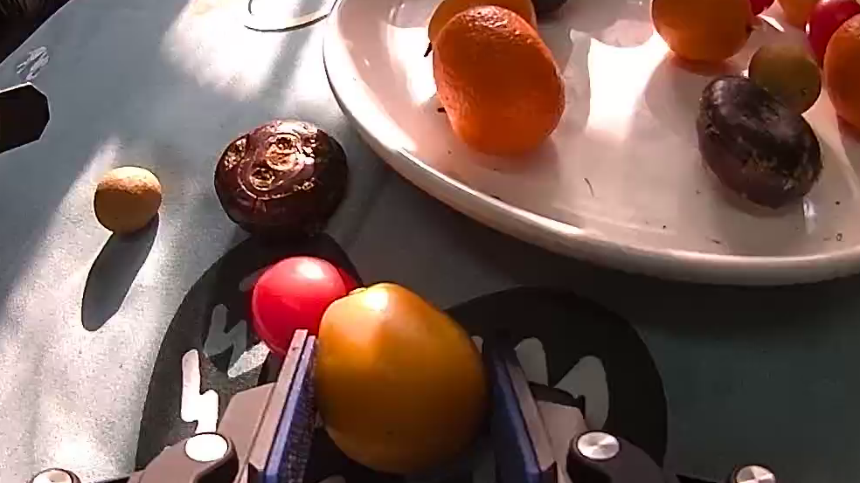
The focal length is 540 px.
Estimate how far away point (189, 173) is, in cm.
20.6
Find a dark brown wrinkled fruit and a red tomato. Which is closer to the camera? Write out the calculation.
Dark brown wrinkled fruit: pixel (281, 174), depth ≈ 16.4 cm
Red tomato: pixel (294, 300), depth ≈ 13.0 cm
Compare the depths: 13.0 < 16.4
Closer: red tomato
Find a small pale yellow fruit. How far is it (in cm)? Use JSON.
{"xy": [128, 200], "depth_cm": 18.3}
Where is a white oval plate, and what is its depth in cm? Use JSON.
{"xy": [631, 165], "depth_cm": 15.4}
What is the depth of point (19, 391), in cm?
15.0
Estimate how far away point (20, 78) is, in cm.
31.7
